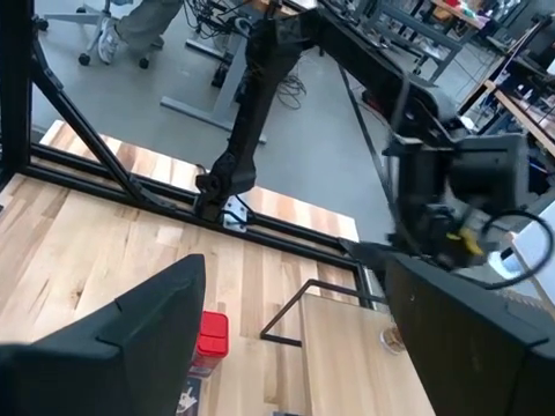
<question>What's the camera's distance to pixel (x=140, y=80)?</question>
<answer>about 2324 mm</answer>
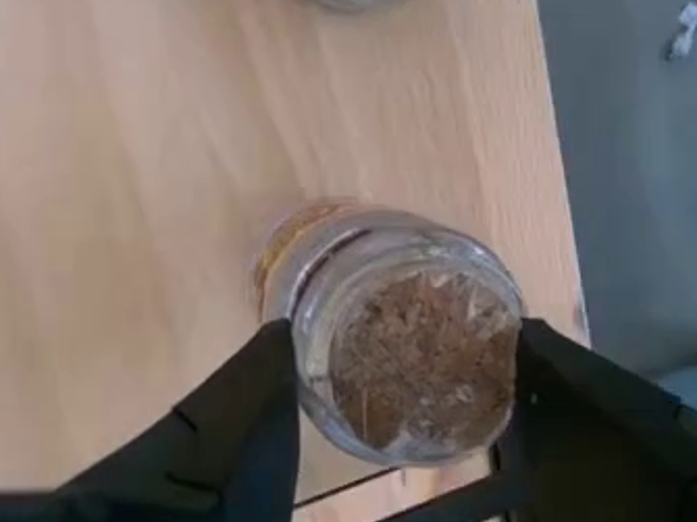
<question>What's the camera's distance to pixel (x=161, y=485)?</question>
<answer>about 59 mm</answer>
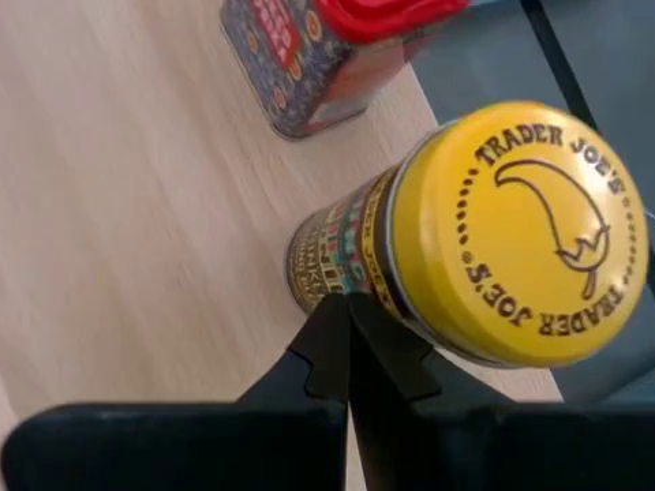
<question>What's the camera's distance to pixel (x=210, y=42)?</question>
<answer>about 178 mm</answer>
